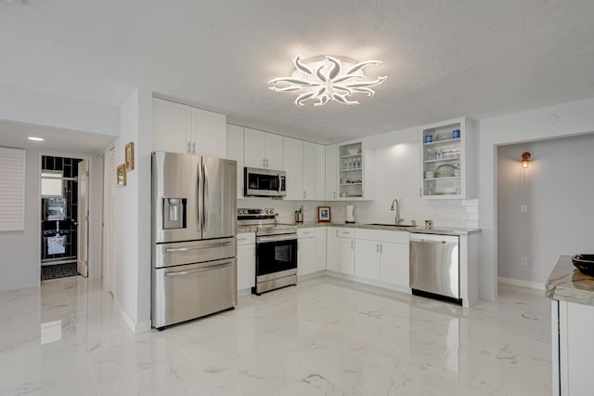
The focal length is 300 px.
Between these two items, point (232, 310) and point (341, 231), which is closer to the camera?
point (232, 310)

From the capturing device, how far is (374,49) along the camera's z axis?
2.23 m

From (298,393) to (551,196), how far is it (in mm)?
4444

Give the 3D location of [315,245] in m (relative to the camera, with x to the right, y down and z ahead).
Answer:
(0.30, 0.79, 5.00)

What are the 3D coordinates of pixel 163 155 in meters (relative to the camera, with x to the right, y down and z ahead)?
(-1.33, -0.42, 3.01)

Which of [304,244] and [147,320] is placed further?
[304,244]

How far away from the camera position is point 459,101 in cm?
335

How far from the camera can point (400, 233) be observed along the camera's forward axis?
425 cm

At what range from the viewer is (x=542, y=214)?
4324mm

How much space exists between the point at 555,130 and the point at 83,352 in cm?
533

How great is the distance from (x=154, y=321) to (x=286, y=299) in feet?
5.21

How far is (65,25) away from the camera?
194 centimetres

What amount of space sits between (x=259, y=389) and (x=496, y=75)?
3182mm

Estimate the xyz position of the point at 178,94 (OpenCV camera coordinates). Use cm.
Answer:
(-123, -107, 312)

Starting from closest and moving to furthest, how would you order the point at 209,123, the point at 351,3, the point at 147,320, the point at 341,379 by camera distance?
the point at 351,3, the point at 341,379, the point at 147,320, the point at 209,123

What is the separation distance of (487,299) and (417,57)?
130 inches

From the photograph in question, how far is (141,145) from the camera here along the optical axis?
302 centimetres

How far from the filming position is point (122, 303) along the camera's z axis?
11.5ft

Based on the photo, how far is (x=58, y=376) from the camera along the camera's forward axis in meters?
2.19

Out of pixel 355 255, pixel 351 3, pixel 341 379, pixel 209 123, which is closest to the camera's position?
pixel 351 3

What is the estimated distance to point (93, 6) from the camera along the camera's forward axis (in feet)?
5.72

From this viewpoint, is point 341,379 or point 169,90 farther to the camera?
point 169,90

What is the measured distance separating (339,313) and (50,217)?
6687 mm
